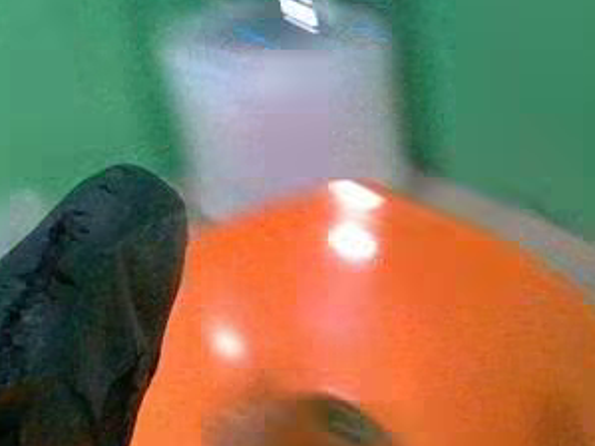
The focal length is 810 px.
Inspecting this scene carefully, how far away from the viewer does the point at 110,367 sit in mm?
81

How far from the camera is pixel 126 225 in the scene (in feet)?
0.285

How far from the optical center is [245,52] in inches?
13.23

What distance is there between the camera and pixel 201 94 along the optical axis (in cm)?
35.7

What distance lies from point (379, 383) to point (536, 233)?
0.128 meters

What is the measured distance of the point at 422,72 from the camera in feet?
1.285

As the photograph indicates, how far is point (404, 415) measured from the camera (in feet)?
0.927

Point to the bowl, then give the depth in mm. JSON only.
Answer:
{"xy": [393, 403], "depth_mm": 286}

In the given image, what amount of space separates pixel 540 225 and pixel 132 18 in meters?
0.221

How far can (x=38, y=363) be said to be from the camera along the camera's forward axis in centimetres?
7.1

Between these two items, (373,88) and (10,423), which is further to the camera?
(373,88)

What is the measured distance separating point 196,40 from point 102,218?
276mm

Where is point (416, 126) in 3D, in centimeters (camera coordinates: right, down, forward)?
(6.1, -4.9, 40.5)

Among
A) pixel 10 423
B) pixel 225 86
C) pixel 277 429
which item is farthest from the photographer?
pixel 225 86

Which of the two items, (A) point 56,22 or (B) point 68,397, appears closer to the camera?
(B) point 68,397

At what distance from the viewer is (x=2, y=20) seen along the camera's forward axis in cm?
36.8

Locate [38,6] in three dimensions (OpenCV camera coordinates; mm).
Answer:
(-117, -99, 373)
